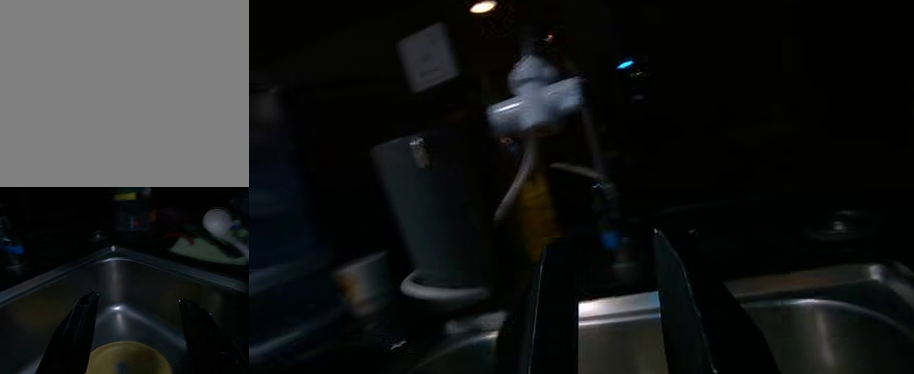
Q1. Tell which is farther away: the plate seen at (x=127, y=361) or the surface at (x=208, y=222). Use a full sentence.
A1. Of the two, the plate seen at (x=127, y=361) and the surface at (x=208, y=222), the farther is the surface at (x=208, y=222).

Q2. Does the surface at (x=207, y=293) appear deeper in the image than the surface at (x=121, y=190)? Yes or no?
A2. no

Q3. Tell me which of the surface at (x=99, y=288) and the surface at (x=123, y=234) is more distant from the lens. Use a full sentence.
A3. Of the surface at (x=99, y=288) and the surface at (x=123, y=234), the camera is farther from the surface at (x=123, y=234).

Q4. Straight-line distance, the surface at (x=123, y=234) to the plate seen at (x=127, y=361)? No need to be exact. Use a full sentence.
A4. The straight-line distance between the surface at (x=123, y=234) and the plate seen at (x=127, y=361) is 15 in.

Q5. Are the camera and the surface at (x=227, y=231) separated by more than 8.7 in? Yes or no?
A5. yes

